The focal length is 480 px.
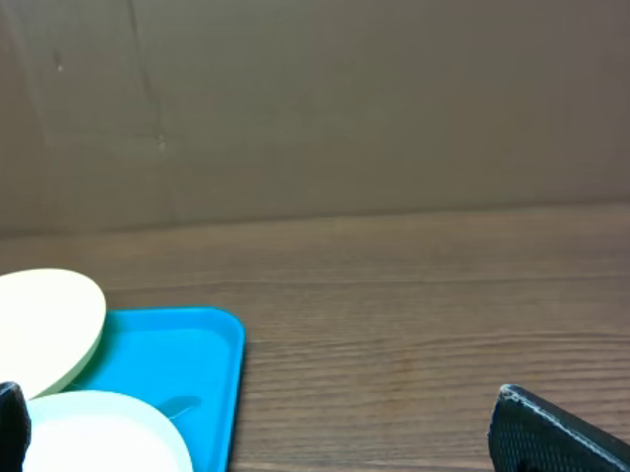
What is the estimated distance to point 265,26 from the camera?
522 mm

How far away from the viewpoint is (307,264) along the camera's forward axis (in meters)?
0.52

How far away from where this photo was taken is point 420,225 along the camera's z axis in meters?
0.58

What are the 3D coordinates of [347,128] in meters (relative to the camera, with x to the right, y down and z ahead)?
(0.037, -0.126, 0.574)

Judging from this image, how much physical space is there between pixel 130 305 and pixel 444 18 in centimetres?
43.8

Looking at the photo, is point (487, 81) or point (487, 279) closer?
point (487, 279)

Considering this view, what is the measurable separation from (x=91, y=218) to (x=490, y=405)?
527 millimetres

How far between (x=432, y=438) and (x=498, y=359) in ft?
0.31

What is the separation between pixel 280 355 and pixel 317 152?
0.28 m

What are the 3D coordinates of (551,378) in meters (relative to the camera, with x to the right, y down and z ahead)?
(0.161, 0.098, 0.352)

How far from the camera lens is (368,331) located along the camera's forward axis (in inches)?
16.06

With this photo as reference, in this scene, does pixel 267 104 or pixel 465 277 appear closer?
pixel 465 277

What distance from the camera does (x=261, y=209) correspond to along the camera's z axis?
62.1cm

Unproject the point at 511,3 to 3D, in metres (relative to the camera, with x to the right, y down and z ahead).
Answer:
(0.199, -0.238, 0.517)

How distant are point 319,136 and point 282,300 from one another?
219 millimetres

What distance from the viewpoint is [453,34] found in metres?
0.53

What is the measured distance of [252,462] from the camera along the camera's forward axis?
295mm

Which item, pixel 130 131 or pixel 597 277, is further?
pixel 130 131

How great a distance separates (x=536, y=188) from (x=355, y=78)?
10.08 inches

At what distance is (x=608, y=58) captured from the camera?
0.54m

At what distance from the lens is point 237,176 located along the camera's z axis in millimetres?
600
